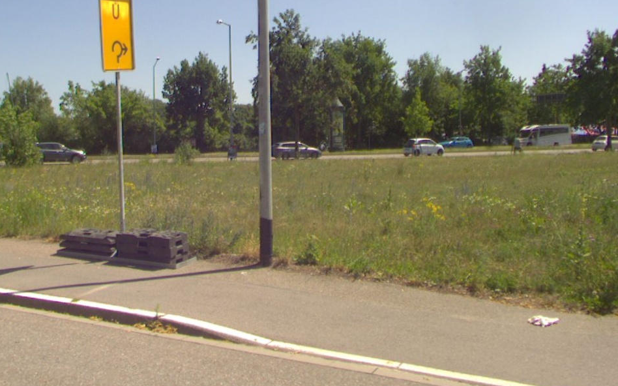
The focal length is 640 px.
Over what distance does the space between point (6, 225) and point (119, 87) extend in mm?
65294

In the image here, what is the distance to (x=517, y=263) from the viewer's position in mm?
7456

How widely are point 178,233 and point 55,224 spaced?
271 cm

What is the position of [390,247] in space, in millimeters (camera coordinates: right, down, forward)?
(944, 623, 8064)

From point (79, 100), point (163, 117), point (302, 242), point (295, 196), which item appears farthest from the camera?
point (163, 117)

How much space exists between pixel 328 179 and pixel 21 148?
16.8 meters

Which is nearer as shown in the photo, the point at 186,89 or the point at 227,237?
the point at 227,237

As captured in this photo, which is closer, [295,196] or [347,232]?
[347,232]

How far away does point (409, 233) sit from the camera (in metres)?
8.77

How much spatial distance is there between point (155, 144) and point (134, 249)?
207ft

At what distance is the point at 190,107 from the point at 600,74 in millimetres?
39231

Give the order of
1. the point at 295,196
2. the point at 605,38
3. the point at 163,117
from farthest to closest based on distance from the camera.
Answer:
the point at 163,117 → the point at 605,38 → the point at 295,196

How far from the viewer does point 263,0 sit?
7.16 metres

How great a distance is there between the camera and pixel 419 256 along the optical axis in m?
7.70

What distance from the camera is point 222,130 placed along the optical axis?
258 feet

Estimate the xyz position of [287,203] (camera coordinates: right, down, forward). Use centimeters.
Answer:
(-45, 18, 1225)

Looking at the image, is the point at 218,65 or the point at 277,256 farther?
the point at 218,65

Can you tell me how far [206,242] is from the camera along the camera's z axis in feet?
26.2

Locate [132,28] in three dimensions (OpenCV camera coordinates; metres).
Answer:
(-2.20, -1.97, 7.64)

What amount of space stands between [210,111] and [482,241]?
64372 millimetres

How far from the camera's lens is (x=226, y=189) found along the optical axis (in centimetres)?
2006

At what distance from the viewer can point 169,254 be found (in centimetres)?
728

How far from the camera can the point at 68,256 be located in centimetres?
786
